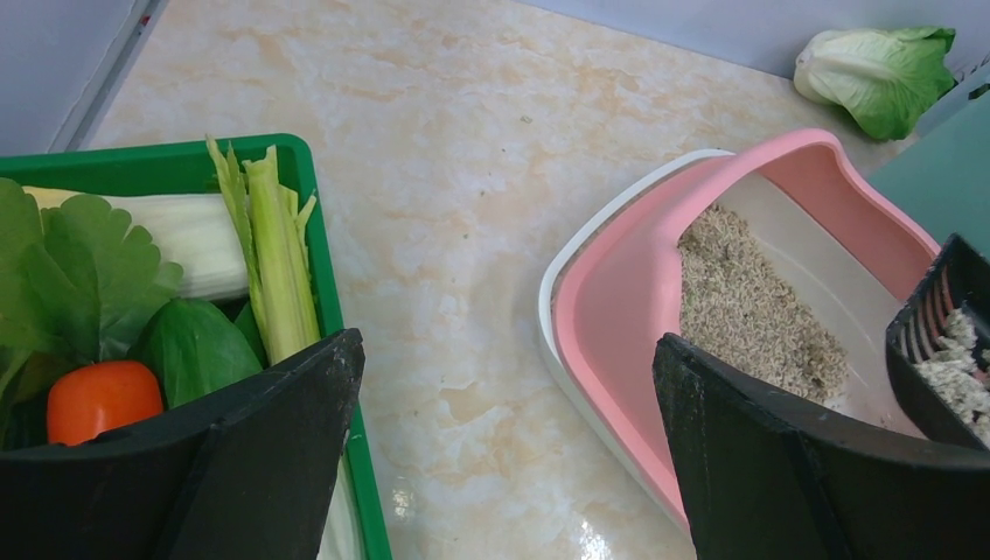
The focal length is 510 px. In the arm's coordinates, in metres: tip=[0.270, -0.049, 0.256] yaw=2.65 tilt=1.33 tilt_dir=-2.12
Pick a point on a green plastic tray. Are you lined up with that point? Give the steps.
Green plastic tray: at (169, 168)
Spot straight below the gripper: (425, 451)
Gap right in the picture ≈ -0.195 m
Gap up in the picture ≈ 0.171 m
Picture right, in the arm's axes = (cos(yaw), sin(yaw)) = (cos(2.65), sin(2.65)) = (-0.882, 0.472)
Picture up, in the arm's axes = (-sin(yaw), cos(yaw)) = (-0.472, -0.882)
Move = gap right · picture right + gap up · picture up = -0.195 · (-0.882, 0.472) + 0.171 · (-0.472, -0.882) = (0.091, -0.243) m
Target = tip + move = (0.270, -0.049) + (0.091, -0.243) = (0.361, -0.292) m
Distance to move = √(0.091² + (-0.243)²) = 0.259 m
Lined up (within 0.02 m)? 0.259 ≥ 0.02, so no
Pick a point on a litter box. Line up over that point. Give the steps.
Litter box: at (846, 250)
Spot straight below the gripper: (425, 451)
Gap right in the picture ≈ 0.337 m
Gap up in the picture ≈ 0.163 m
Picture right, in the arm's axes = (cos(yaw), sin(yaw)) = (cos(2.65), sin(2.65)) = (-0.882, 0.472)
Picture up, in the arm's axes = (-sin(yaw), cos(yaw)) = (-0.472, -0.882)
Move = gap right · picture right + gap up · picture up = 0.337 · (-0.882, 0.472) + 0.163 · (-0.472, -0.882) = (-0.374, 0.015) m
Target = tip + move = (0.270, -0.049) + (-0.374, 0.015) = (-0.104, -0.034) m
Distance to move = √((-0.374)² + 0.015²) = 0.374 m
Lined up to begin with (within 0.02 m)? 0.374 ≥ 0.02, so no
